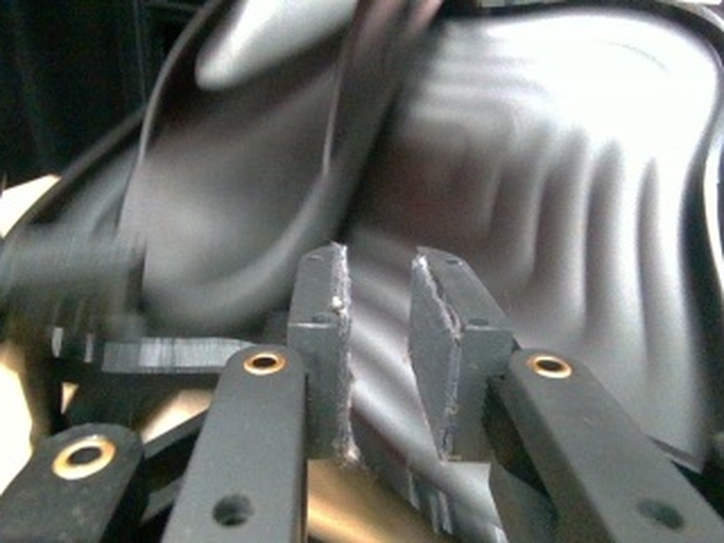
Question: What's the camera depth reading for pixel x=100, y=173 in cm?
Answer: About 22.8 centimetres.

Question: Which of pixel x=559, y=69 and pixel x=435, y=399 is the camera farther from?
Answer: Pixel x=559, y=69.

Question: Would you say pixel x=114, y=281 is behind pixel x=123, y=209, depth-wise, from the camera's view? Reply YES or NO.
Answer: NO.

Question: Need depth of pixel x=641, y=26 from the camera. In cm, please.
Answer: About 25.4 centimetres.

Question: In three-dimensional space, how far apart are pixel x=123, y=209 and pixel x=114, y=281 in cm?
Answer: About 5.8 centimetres.

